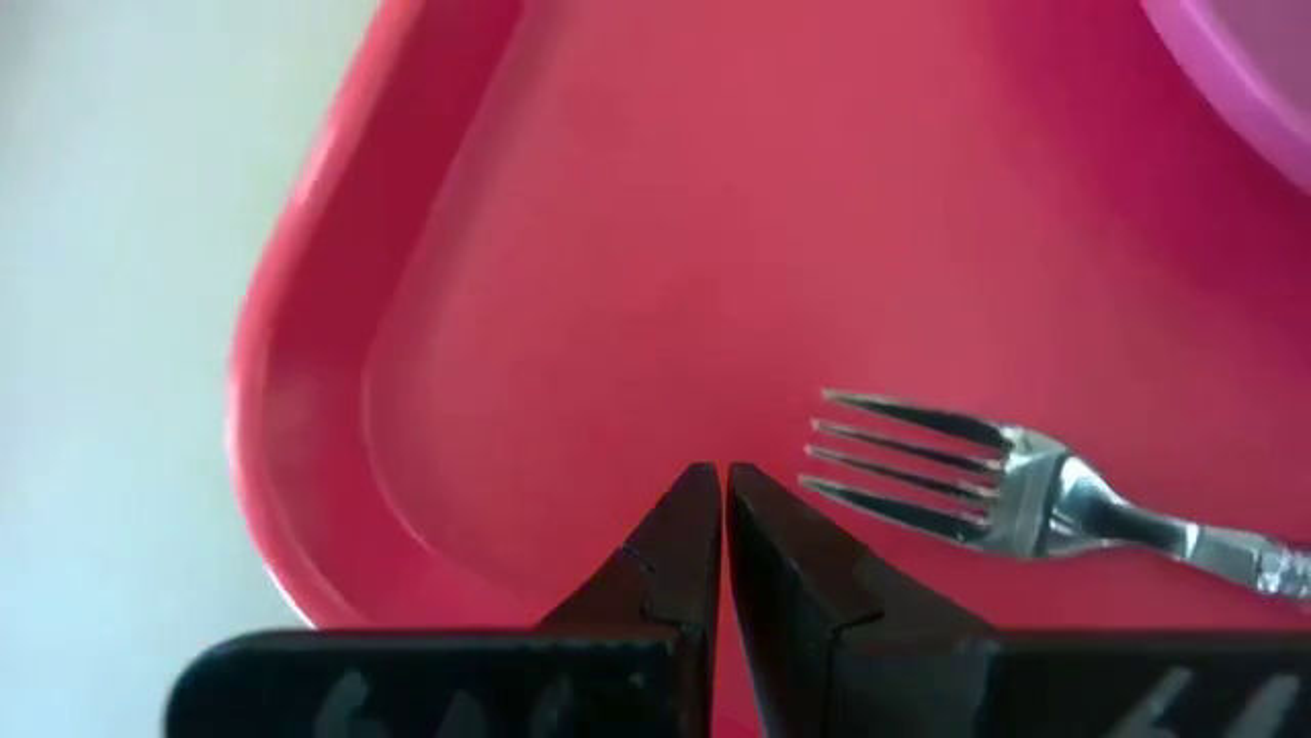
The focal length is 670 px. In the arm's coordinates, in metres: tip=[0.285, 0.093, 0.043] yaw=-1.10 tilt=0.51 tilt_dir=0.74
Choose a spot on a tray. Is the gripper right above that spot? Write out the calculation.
Tray: at (662, 214)
Spot straight below the gripper: (736, 483)
Offset right in the picture ≈ -0.017 m
Offset up in the picture ≈ 0.068 m
Picture right, in the arm's axes = (cos(yaw), sin(yaw)) = (cos(-1.10), sin(-1.10)) = (0.454, -0.891)
Picture up, in the arm's axes = (-sin(yaw), cos(yaw)) = (0.891, 0.454)
Move = offset right * picture right + offset up * picture up = -0.017 * (0.454, -0.891) + 0.068 * (0.891, 0.454) = (0.053, 0.046) m
Goal = tip + move = (0.285, 0.093) + (0.053, 0.046) = (0.338, 0.139) m
Length of the move = sqrt(0.053^2 + 0.046^2) = 0.070 m
Lined up (within 0.02 m)? 0.070 >= 0.02, so no
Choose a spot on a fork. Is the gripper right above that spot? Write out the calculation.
Fork: at (1031, 505)
Spot straight below the gripper: (736, 483)
Offset right in the picture ≈ 0.067 m
Offset up in the picture ≈ -0.005 m
Picture right, in the arm's axes = (cos(yaw), sin(yaw)) = (cos(-1.10), sin(-1.10)) = (0.454, -0.891)
Picture up, in the arm's axes = (-sin(yaw), cos(yaw)) = (0.891, 0.454)
Move = offset right * picture right + offset up * picture up = 0.067 * (0.454, -0.891) + (-0.005) * (0.891, 0.454) = (0.026, -0.062) m
Goal = tip + move = (0.285, 0.093) + (0.026, -0.062) = (0.311, 0.031) m
Length of the move = sqrt(0.026^2 + (-0.062)^2) = 0.067 m
Lined up (within 0.02 m)? 0.067 >= 0.02, so no
